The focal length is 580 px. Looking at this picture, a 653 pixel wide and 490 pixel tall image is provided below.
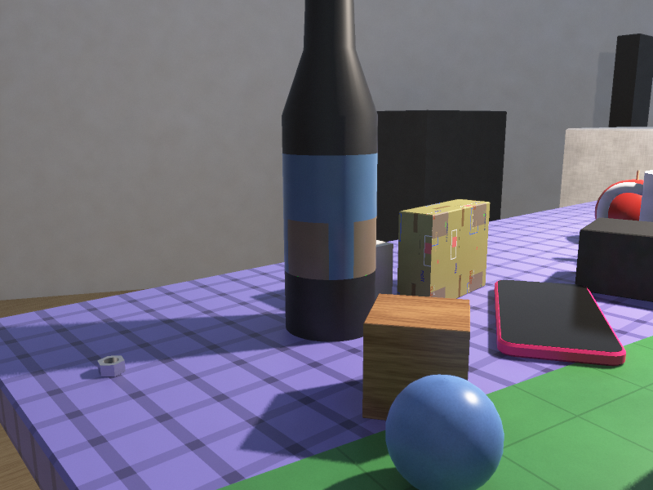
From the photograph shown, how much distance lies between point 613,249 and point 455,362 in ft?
0.85

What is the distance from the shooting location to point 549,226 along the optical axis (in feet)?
2.45

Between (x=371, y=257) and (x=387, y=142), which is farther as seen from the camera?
(x=387, y=142)

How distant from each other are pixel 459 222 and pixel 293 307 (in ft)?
0.49

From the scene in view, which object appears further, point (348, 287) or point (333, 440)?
point (348, 287)

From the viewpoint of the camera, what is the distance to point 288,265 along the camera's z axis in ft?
1.20

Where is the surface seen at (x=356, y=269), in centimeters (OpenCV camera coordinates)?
(1.8, 1.5, 35.6)

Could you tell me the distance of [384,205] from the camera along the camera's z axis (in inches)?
113.88

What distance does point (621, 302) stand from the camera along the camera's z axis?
1.432 feet

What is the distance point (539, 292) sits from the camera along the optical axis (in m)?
0.43

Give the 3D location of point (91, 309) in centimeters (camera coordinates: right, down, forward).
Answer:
(-17.2, 4.8, 42.4)

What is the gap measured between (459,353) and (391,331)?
31 mm

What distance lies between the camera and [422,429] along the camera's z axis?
7.74 inches

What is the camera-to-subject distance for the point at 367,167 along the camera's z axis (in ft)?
1.14

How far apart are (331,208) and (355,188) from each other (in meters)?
0.02

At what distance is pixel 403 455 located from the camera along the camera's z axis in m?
0.20

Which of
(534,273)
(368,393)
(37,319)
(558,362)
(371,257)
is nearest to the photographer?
(368,393)

